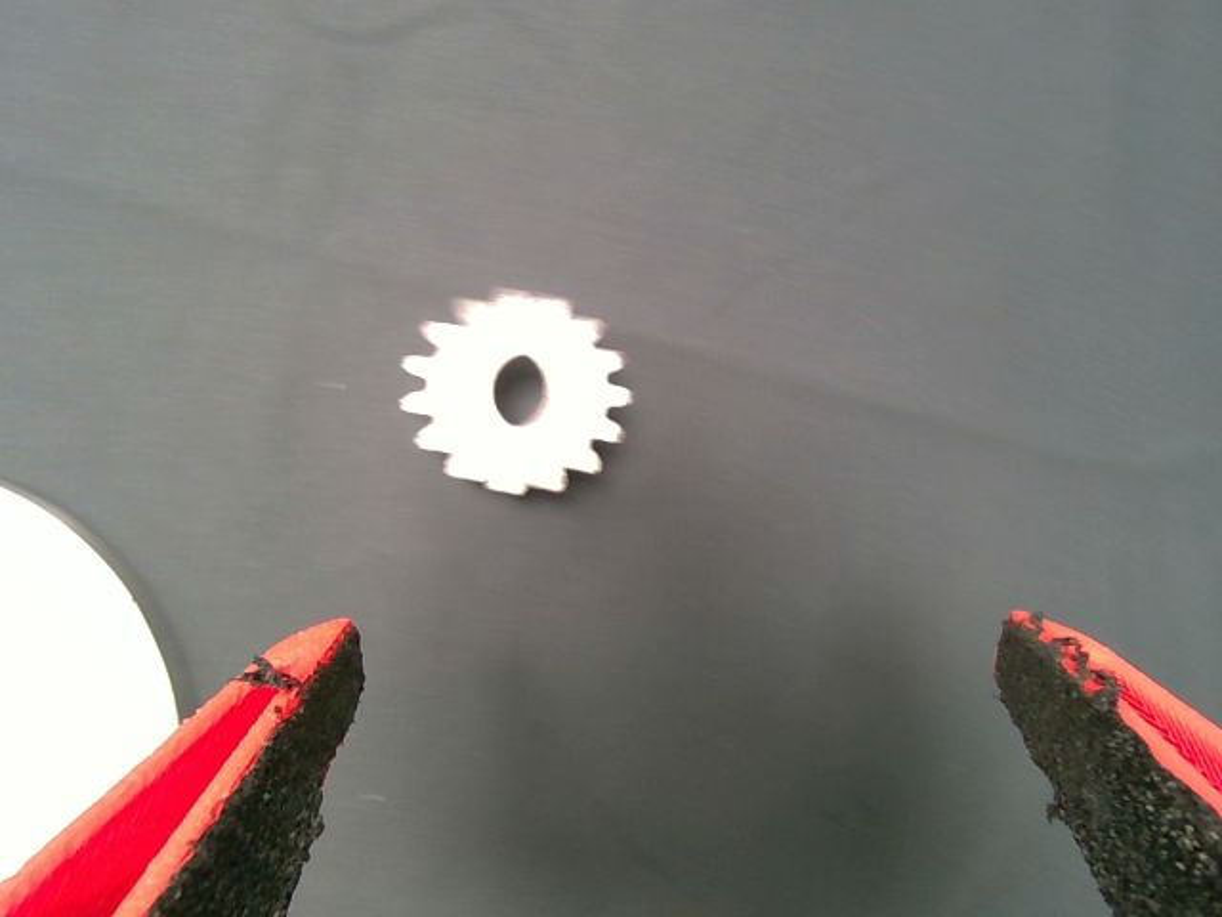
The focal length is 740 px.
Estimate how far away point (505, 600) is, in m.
0.168
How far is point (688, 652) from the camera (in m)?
0.173
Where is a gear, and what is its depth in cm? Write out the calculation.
Location: (499, 453)
Opposite edges: (411, 373), (608, 410)
Size in the image = √((608 − 411)² + (410 − 373)²) = 200 px
Actual size ≈ 4.3 cm
Distance from the camera = focal length × actual size ÷ size in the image = 740 × 4.3 ÷ 200 = 15.9 cm
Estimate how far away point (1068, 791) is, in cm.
8.3
